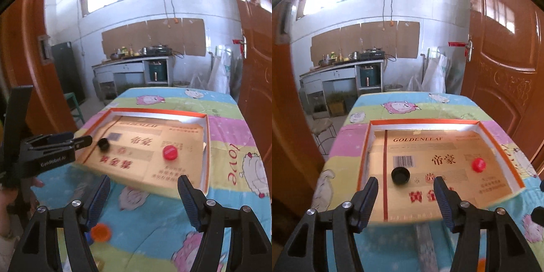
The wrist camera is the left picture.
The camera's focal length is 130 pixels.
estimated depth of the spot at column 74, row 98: 150.9 cm
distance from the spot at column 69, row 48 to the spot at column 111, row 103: 257.8 cm
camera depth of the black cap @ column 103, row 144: 29.8 cm
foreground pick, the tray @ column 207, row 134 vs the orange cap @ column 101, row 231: the orange cap
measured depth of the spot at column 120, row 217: 17.2 cm
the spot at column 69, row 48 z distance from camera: 197.5 cm
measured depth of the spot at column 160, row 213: 16.7 cm
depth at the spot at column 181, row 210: 16.2 cm
